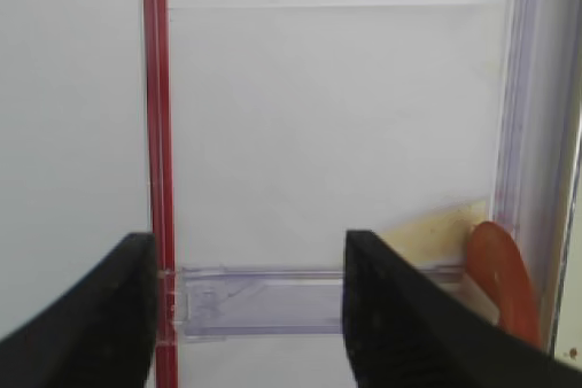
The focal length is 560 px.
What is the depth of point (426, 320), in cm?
8.1
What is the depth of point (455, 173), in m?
0.270
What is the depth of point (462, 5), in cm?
25.1
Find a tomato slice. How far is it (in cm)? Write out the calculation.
Position in the image: (495, 265)
Endpoints: (488, 296), (528, 276)
Span in pixels = sqrt((528 - 488)**2 + (296 - 276)**2) = 45 px
Real span ~ 1.9 cm
Depth = focal length * real span / span in pixels = 560 * 1.9 / 45 = 23.6 cm
